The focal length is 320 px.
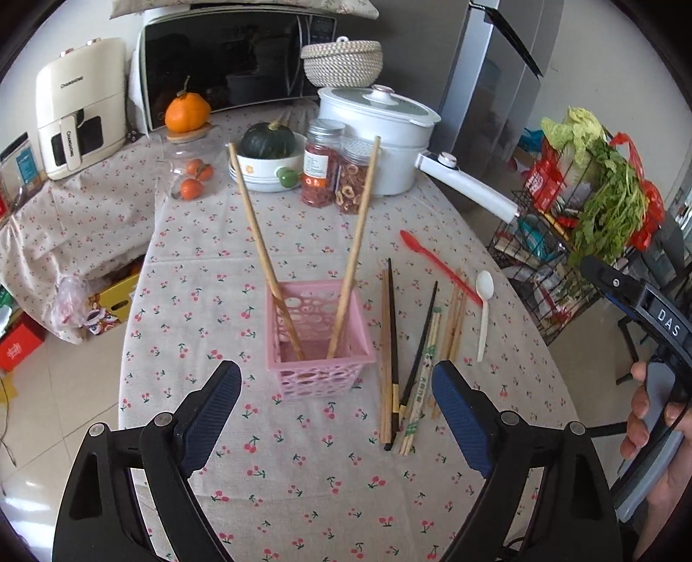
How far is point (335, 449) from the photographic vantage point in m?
0.23

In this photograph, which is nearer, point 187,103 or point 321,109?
point 187,103

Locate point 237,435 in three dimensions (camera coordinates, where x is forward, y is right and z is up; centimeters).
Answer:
(22.1, -9.9, -14.1)

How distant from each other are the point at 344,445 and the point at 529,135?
2.91 m

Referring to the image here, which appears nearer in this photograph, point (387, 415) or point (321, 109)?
point (387, 415)

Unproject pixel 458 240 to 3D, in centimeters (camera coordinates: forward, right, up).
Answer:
(46.0, 22.7, 9.8)

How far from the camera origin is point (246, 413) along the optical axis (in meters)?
0.24

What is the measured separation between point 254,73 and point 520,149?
261.7 cm

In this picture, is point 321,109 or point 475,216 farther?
point 475,216

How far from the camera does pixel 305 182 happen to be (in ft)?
1.38

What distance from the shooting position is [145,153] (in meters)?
0.41

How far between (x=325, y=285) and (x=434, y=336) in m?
0.17

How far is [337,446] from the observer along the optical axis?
230 mm

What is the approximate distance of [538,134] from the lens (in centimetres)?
165.1

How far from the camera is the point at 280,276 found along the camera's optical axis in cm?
34.9

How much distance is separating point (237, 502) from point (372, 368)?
20.5cm

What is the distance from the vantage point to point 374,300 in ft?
1.14

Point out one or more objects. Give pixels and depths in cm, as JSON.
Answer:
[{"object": "tablecloth", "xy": [302, 476], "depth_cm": 20.6}]
